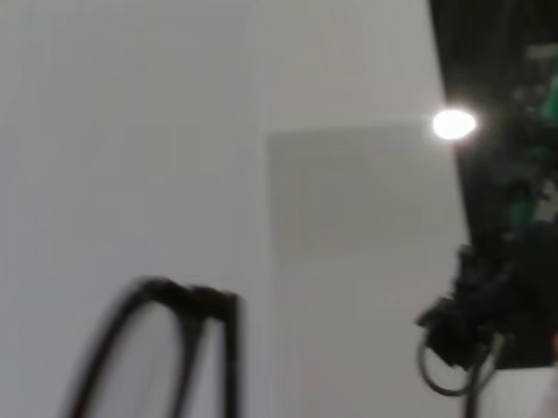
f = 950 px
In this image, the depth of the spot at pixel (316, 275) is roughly 6 feet.
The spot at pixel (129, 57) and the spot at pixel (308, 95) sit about 4 feet from each other.
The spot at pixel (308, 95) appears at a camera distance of 7 feet.
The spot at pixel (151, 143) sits 3 feet from the camera.
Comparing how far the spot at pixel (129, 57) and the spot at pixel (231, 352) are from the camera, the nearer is the spot at pixel (231, 352).
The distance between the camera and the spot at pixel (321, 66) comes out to 7 feet.
